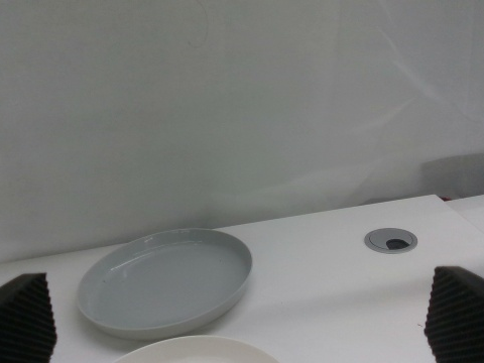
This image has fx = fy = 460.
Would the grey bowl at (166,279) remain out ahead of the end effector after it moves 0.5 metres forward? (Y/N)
N
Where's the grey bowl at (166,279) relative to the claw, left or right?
left
